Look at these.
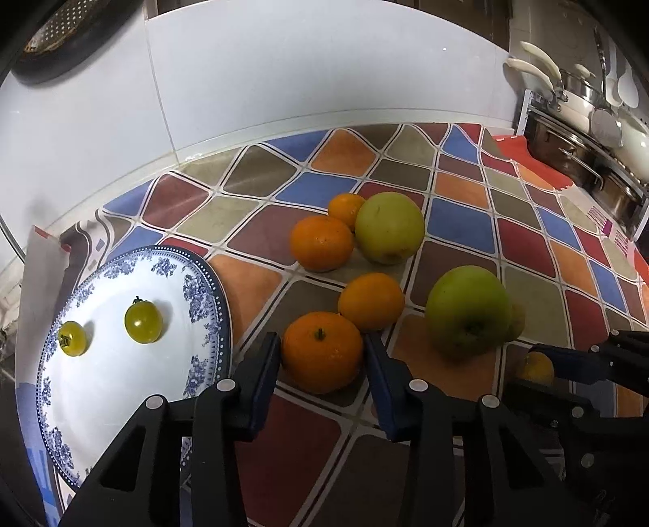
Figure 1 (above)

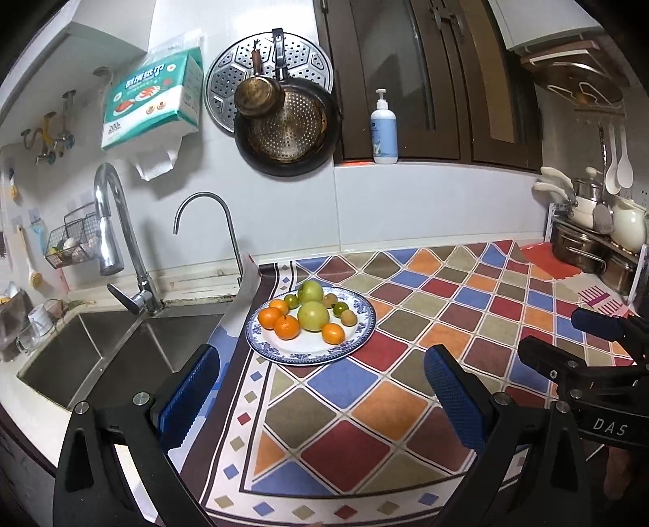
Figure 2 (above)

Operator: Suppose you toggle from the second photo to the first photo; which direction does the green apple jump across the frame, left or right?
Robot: right
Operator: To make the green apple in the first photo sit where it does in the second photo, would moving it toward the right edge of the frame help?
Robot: no
